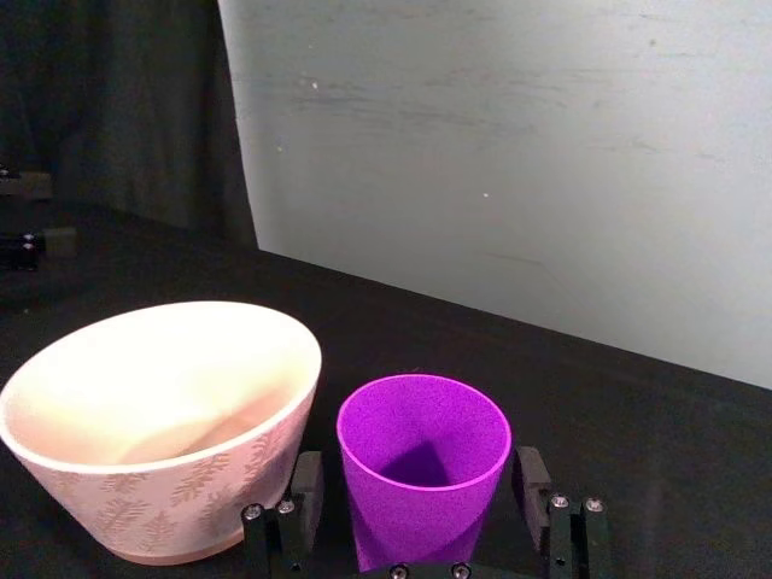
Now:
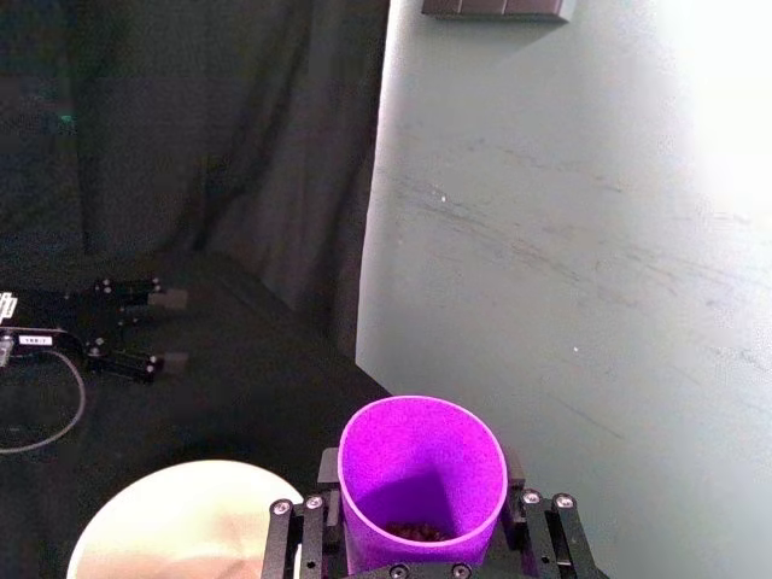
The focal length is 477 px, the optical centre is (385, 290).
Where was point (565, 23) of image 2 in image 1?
out of view
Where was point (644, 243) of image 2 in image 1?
[526, 64]
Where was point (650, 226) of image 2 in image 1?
[528, 45]
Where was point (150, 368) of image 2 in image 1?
[28, 246]
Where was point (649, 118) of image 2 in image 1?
out of view
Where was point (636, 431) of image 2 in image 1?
[558, 253]
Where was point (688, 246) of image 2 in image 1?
[566, 54]
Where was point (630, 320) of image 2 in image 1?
[529, 146]
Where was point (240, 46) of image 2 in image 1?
out of view
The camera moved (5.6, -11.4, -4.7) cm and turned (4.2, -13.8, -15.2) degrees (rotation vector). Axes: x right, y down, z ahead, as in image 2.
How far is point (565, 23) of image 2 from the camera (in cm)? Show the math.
In image 1: out of view, so can't triangulate
Depth by eye ~ 66.4 cm
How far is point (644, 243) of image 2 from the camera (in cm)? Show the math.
In image 1: (526, 64)
Lens distortion: small
Without the rotation = (526, 64) rotated by (-4.2, 13.8, 15.2) degrees = (713, 145)
Parallax in y = 145 - 243 = -98 px
Pixels from centre = 145 - 290 = -145 px
Depth = (focal length * move down - pixels from centre * move ahead) / parallax = (477 * (-11.4) - (-145) * (-4.7)) / (-98) = (-5437.8 - 681.5) / (-98) = -6119.3 / (-98) = 62.4 cm
